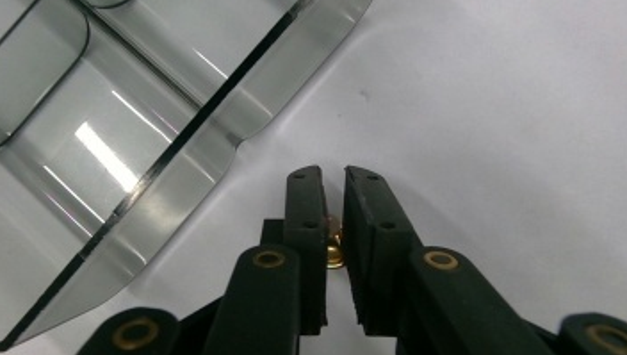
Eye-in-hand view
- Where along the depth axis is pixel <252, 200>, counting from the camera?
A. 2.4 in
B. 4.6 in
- B
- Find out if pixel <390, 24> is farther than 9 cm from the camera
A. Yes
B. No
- A
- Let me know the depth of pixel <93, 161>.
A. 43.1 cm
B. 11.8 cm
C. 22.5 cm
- B
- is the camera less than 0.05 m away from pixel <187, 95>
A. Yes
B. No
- B
